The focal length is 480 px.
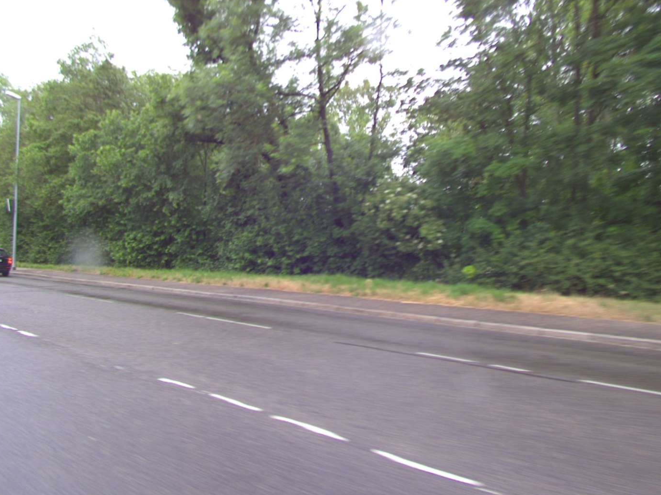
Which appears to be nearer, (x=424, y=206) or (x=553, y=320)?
(x=553, y=320)

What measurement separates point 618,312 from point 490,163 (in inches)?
254

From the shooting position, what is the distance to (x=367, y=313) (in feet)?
36.8

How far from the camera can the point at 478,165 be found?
48.1 feet

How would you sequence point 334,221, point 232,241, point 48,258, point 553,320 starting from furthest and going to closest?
point 48,258
point 232,241
point 334,221
point 553,320

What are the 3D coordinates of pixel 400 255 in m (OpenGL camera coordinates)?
(2.29, -0.24, -15.91)

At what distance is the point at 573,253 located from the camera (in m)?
12.8

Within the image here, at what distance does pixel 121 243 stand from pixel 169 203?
176 inches

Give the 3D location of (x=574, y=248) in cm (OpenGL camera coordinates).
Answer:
(640, -3, -1287)

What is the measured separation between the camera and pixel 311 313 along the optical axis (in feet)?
39.0

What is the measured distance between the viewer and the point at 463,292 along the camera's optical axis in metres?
12.6

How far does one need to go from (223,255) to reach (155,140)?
6274mm

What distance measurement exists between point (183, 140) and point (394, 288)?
11206 millimetres

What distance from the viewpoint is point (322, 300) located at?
13.4 metres

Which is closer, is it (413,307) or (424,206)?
(413,307)

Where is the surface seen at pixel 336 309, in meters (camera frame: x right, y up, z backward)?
(0.13, -1.49, -11.96)

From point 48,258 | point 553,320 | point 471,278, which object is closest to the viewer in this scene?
point 553,320

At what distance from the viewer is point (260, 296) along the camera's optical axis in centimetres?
1495

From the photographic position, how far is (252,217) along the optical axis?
69.3 feet

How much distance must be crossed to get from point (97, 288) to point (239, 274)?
6.11 m

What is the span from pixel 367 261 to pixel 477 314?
6.62 m

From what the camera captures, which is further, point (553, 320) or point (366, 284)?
point (366, 284)

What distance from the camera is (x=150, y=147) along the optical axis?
22.1 m
